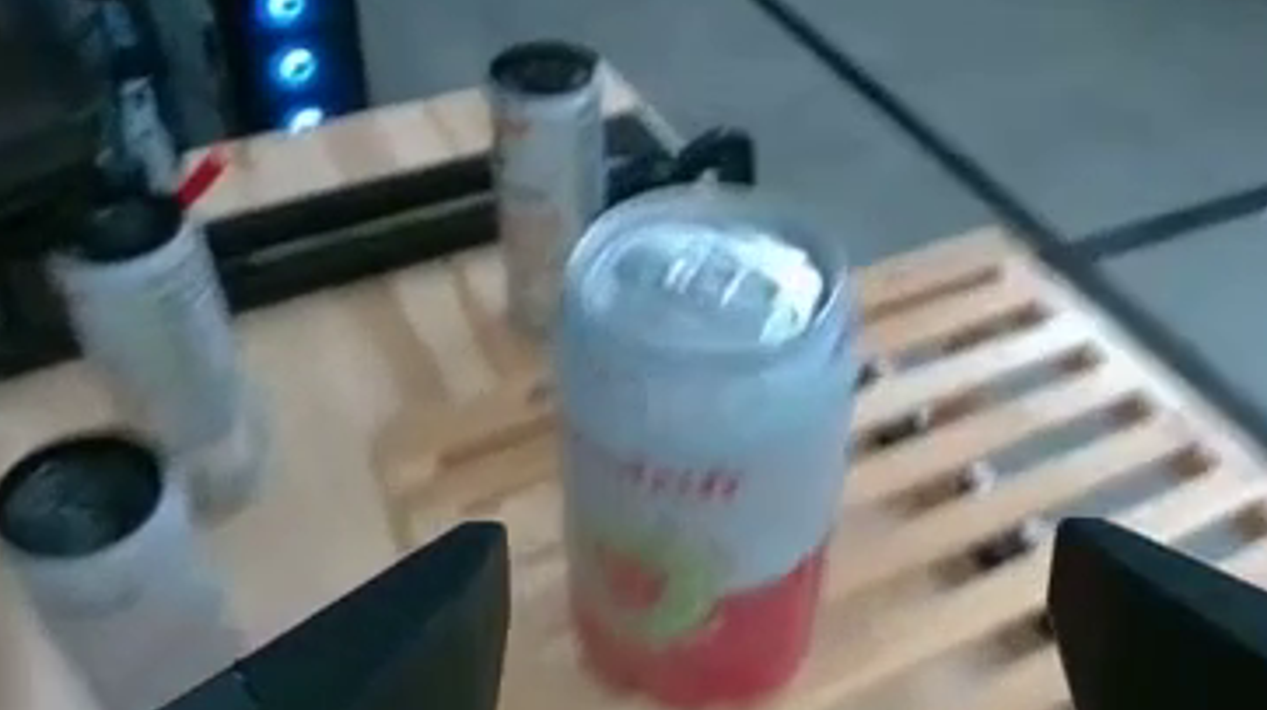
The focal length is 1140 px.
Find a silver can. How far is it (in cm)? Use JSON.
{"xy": [131, 267], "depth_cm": 44.5}
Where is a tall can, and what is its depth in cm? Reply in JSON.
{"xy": [544, 75], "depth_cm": 55.7}
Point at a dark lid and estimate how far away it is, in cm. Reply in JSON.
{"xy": [78, 491], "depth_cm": 35.7}
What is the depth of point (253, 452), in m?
0.546
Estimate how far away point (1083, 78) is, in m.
2.615
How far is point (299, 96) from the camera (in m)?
2.079
